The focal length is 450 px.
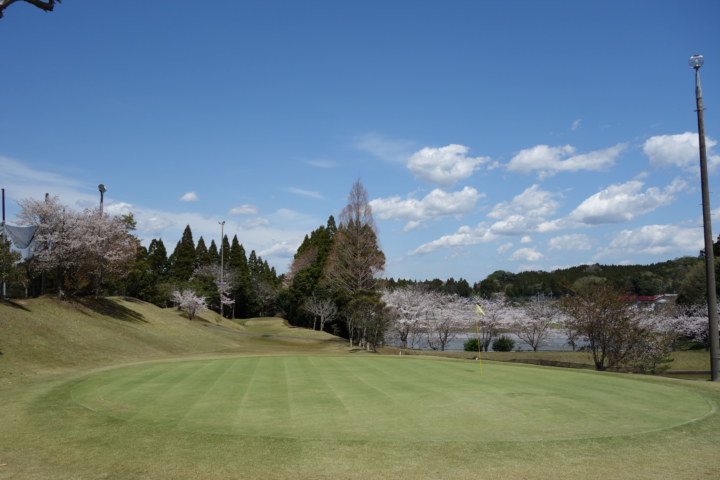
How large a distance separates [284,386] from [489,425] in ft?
18.5

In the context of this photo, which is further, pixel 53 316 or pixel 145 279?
pixel 145 279

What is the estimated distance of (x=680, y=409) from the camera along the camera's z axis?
914 cm

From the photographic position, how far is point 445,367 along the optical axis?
16641 millimetres

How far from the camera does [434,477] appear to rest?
562cm

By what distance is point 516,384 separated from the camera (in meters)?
12.0

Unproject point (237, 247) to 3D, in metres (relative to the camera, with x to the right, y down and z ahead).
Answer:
(-21.80, 1.30, 79.50)

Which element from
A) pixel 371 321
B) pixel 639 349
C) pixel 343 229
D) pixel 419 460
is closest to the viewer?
pixel 419 460

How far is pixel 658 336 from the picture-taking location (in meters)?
25.8

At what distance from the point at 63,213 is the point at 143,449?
1182 inches

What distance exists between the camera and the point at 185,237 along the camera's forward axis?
7712cm

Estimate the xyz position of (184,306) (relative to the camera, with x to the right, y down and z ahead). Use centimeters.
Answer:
(-2006, 754, 5097)

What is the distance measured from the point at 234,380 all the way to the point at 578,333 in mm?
17071

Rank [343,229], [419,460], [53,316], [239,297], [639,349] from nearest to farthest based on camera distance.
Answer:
1. [419,460]
2. [639,349]
3. [53,316]
4. [343,229]
5. [239,297]

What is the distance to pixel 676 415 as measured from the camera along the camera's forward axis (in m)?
8.62

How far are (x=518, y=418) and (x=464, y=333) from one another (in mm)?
45694

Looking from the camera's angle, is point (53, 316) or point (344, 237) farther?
point (344, 237)

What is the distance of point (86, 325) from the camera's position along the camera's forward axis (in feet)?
92.8

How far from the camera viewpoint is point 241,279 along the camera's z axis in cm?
7344

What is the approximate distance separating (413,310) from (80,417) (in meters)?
37.6

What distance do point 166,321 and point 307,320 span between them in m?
25.1

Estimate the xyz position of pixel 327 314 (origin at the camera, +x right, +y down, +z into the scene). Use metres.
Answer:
(-4.00, 9.20, 55.16)
